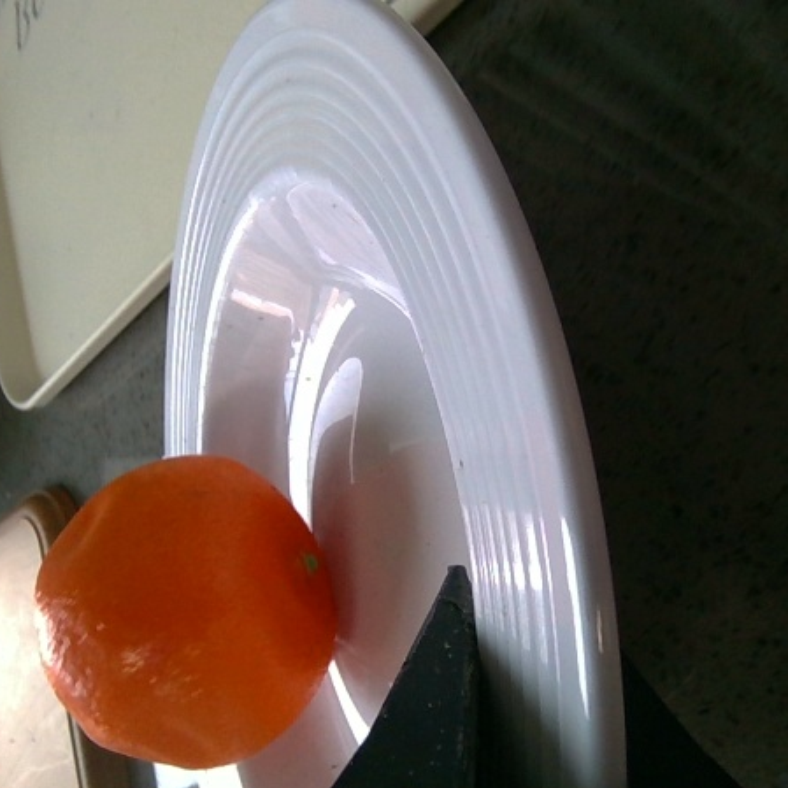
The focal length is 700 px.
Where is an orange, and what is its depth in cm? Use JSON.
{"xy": [188, 618], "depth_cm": 13.6}
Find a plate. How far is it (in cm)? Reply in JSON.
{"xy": [367, 350], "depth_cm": 15.8}
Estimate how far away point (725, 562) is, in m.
0.138
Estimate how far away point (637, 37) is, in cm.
14.9
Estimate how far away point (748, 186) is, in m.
0.135
